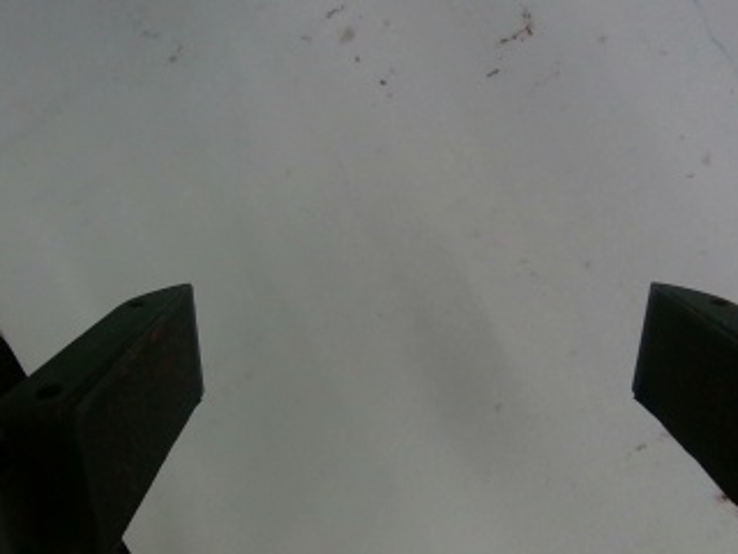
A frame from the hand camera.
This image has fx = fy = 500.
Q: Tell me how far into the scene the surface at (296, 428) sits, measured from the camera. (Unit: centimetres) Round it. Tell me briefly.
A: Close to 20 cm.
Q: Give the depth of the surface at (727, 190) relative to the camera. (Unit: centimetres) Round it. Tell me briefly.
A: About 18 cm from the camera.
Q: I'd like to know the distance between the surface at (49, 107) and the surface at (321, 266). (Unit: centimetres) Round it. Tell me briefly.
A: About 13 cm, straight-line.
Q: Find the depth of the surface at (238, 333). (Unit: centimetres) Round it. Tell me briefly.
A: The depth is 20 cm.
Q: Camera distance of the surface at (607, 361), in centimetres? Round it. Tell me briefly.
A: Its depth is about 19 cm.
